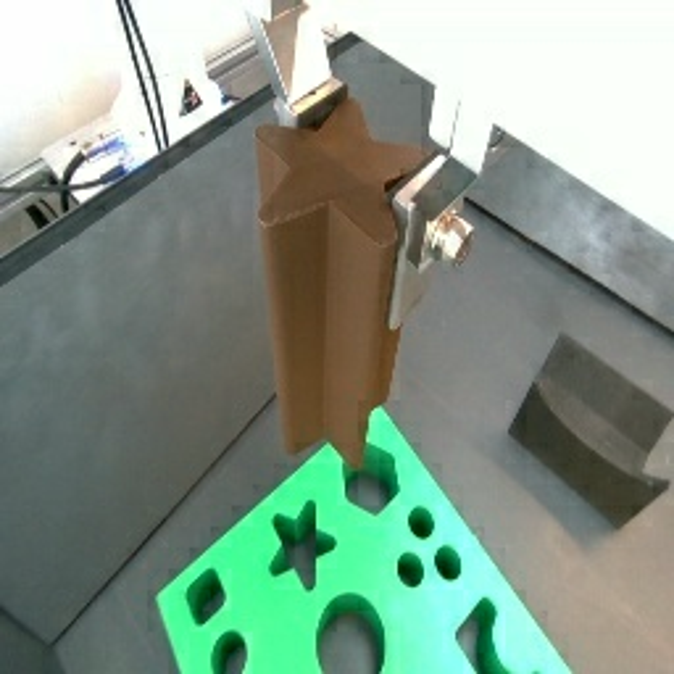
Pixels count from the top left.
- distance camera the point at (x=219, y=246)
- 42.8 cm.
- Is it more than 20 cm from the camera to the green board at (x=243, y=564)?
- Yes.
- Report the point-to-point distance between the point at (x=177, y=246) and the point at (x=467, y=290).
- 36.0 cm.
